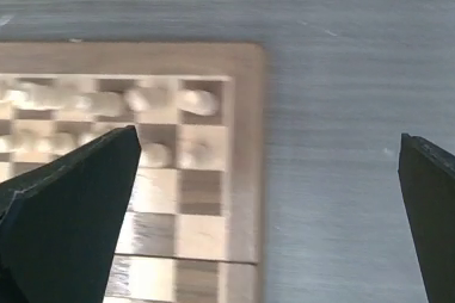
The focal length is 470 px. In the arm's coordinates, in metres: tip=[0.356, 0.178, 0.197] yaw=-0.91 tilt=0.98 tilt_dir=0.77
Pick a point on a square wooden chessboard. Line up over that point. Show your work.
Square wooden chessboard: at (183, 298)
Spot straight below the gripper: (312, 142)
Error right in the picture: about -0.081 m
Error up in the picture: about -0.103 m
Picture right, in the arm's axes = (cos(yaw), sin(yaw)) = (cos(-0.91), sin(-0.91)) = (0.614, -0.790)
Picture up, in the arm's axes = (-sin(yaw), cos(yaw)) = (0.790, 0.614)
Move = error right * picture right + error up * picture up = -0.081 * (0.614, -0.790) + (-0.103) * (0.790, 0.614) = (-0.131, 0.001) m
New position = tip + move = (0.356, 0.178) + (-0.131, 0.001) = (0.225, 0.179) m
Length of the move = sqrt((-0.131)^2 + 0.001^2) = 0.131 m
Lined up to begin with (within 0.02 m)? 0.131 >= 0.02, so no
